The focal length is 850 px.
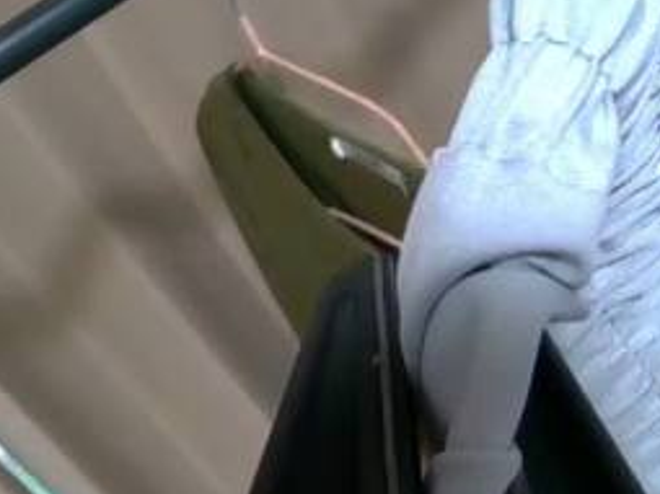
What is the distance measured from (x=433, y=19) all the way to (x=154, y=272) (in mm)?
373

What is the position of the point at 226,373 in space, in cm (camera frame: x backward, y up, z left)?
(-86.1, -13.0, 10.7)

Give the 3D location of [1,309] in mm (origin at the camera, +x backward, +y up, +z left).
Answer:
(-718, -53, 278)

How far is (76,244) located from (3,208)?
0.228 feet

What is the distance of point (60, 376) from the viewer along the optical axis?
0.766m

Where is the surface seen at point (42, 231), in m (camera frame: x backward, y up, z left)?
(-0.727, 0.012, 0.244)

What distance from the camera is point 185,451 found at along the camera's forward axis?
859 mm

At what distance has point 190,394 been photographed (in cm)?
84.9

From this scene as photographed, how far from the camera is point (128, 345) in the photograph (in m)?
0.800

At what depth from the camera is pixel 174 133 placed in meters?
0.769

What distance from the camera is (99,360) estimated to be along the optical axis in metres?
0.788

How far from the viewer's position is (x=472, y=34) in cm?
89.9

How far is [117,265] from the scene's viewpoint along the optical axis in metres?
0.775

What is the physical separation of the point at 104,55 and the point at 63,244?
0.163 meters

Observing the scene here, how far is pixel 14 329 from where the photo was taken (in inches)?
28.79
